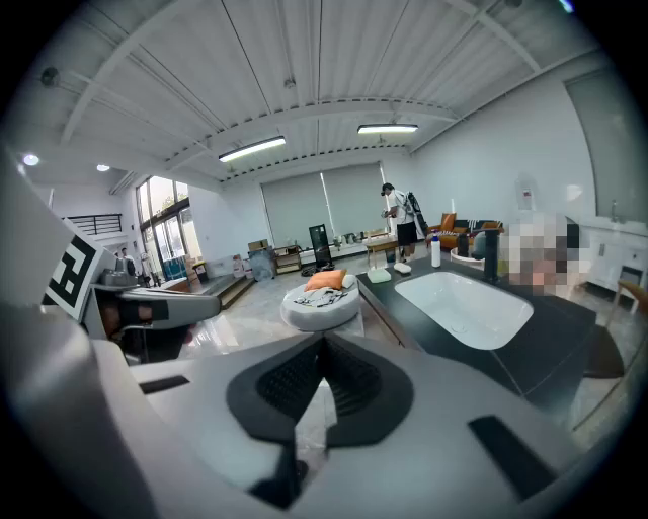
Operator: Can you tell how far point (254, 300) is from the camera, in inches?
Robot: about 99.7 inches
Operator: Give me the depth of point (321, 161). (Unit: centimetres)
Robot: about 363.6 centimetres
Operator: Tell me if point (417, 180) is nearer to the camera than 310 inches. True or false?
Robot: true
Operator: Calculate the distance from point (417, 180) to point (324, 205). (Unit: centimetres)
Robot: about 280.6 centimetres
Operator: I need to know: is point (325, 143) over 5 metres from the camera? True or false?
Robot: false
